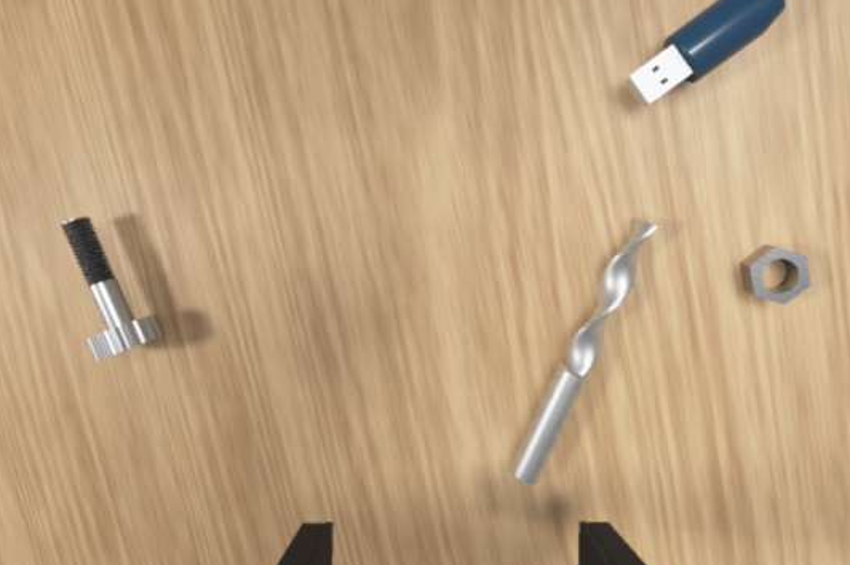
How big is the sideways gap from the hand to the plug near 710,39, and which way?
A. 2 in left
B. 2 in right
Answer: B. 2 in right
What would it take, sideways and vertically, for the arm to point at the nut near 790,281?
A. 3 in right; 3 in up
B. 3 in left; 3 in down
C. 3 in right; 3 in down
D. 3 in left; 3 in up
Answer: A. 3 in right; 3 in up
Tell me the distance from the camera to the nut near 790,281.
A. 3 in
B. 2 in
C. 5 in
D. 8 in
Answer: C. 5 in
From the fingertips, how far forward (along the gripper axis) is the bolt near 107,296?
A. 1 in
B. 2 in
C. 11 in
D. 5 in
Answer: A. 1 in
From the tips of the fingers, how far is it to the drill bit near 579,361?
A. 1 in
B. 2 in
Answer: B. 2 in
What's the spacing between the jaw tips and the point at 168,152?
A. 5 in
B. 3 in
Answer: A. 5 in
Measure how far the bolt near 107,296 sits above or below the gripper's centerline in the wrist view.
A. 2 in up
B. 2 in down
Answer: A. 2 in up
